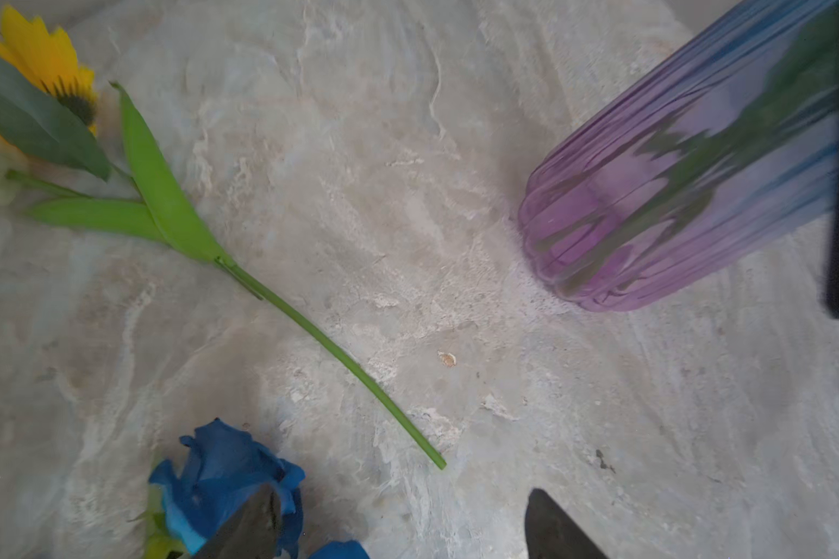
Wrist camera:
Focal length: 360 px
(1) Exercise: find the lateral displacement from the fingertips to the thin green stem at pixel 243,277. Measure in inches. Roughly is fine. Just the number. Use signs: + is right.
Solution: -4
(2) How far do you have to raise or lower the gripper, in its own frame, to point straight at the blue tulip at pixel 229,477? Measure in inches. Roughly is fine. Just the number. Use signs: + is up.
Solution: -2
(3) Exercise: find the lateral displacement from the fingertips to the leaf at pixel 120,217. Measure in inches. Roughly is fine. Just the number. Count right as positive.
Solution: -6
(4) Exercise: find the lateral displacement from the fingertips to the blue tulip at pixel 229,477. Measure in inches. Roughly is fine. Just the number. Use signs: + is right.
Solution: -3
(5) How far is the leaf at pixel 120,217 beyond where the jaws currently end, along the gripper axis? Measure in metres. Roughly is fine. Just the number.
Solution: 0.14
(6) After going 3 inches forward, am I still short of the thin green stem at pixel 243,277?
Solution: Yes
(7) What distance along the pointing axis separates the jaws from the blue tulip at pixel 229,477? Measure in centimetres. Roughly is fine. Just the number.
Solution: 4
